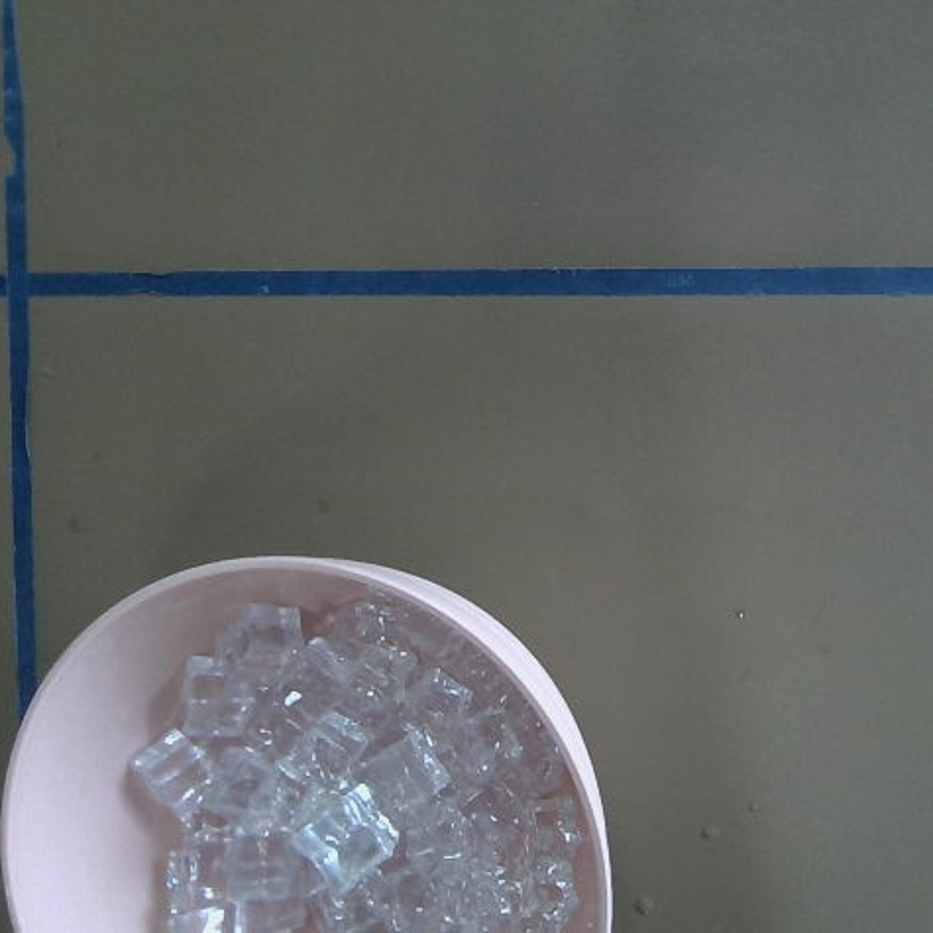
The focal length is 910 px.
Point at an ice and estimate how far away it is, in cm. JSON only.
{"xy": [171, 767], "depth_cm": 34.0}
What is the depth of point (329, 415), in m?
0.371
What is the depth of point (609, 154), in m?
0.347
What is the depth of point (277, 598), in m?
0.339
